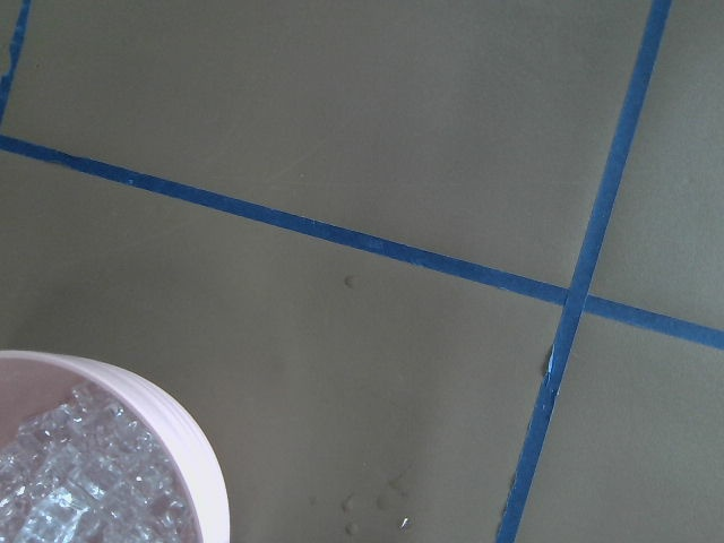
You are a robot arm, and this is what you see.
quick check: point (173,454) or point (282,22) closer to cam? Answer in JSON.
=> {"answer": "point (173,454)"}
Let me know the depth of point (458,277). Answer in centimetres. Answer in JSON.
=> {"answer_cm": 31}
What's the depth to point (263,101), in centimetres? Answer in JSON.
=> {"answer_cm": 33}
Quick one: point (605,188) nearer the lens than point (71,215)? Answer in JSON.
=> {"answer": true}
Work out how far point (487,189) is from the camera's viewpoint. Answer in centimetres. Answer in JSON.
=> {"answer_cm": 31}
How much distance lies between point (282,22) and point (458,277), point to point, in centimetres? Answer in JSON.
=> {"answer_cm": 20}
